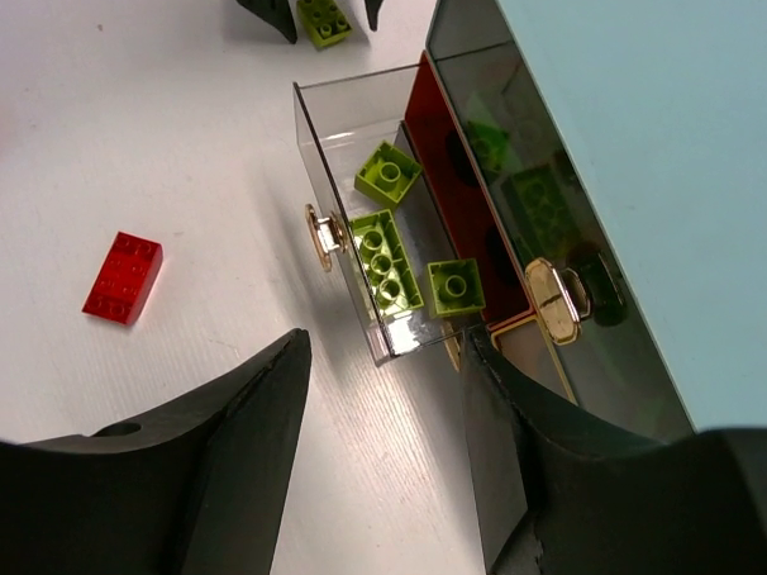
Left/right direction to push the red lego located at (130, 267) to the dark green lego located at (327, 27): right.
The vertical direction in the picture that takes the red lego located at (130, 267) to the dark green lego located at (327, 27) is up.
